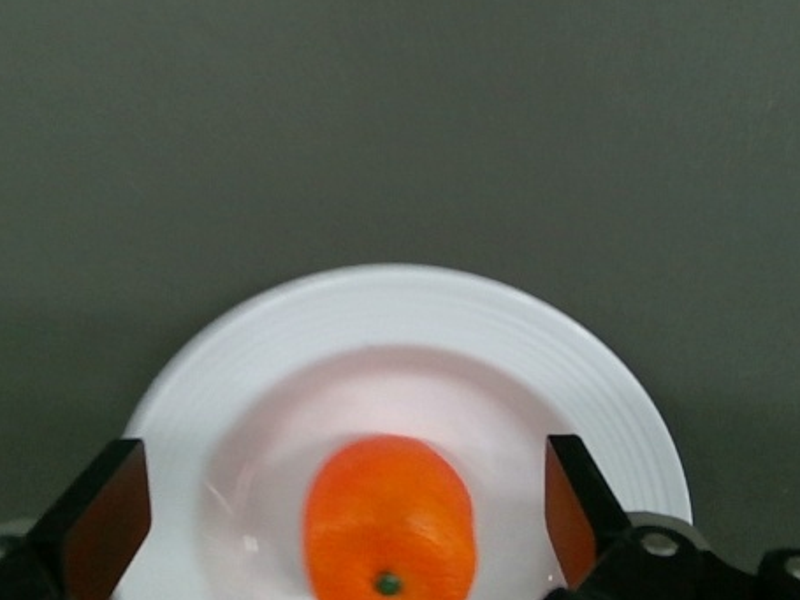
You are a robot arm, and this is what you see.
With respect to the gripper, is the white plate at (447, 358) located on the left or on the right?
right

Does the orange lie closer than 2 inches to the tips of the claw?
no

What depth would a depth sensor at the camera report for the white plate?
10.0 inches

